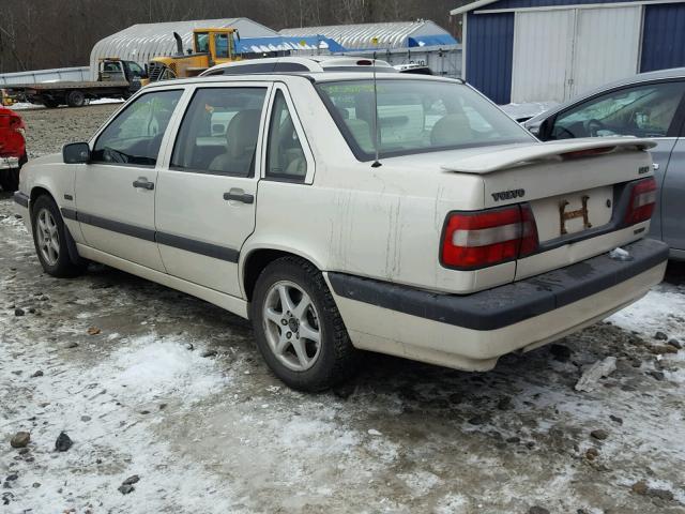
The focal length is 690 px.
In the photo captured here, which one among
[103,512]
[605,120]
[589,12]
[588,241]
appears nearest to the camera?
[103,512]

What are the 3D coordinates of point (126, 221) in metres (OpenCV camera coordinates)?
(-1.49, -0.25, 4.73)

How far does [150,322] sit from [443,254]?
264cm

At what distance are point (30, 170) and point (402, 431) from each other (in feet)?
14.3

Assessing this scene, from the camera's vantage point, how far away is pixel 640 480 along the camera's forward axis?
2838 millimetres

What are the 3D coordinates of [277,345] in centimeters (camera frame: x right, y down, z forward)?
(-35, 48, 375)

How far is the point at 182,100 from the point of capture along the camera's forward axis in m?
4.38

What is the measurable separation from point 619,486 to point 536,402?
0.76m

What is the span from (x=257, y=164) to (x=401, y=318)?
50.1 inches

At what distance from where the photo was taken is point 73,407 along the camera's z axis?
3584 millimetres

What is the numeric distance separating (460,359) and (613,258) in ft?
3.68

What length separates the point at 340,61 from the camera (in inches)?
178

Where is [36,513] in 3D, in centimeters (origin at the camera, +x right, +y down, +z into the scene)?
(-123, 103, 276)

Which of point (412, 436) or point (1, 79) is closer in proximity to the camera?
point (412, 436)

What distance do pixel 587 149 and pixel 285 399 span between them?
1.96m

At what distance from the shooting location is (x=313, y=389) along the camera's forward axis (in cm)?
359

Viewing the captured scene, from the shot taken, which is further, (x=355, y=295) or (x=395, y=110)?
(x=395, y=110)

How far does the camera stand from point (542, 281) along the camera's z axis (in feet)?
10.1

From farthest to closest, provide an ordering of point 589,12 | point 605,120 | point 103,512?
1. point 589,12
2. point 605,120
3. point 103,512

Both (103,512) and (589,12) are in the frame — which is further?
(589,12)

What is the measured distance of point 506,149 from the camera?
10.9ft

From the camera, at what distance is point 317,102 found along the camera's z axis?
355 centimetres

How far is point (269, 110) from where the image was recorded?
147 inches
